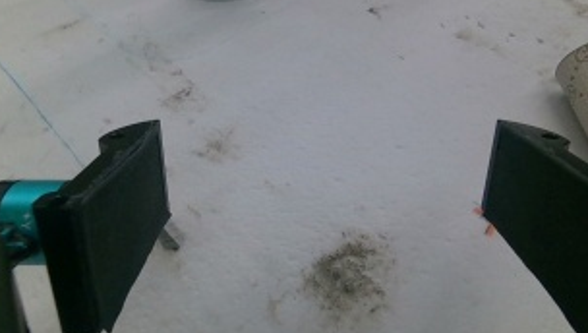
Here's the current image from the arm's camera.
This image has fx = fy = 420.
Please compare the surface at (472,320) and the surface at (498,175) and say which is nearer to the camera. surface at (498,175)
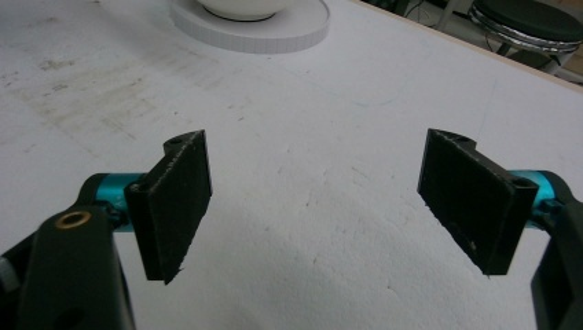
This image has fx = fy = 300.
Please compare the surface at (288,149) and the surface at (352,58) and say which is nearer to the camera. surface at (288,149)
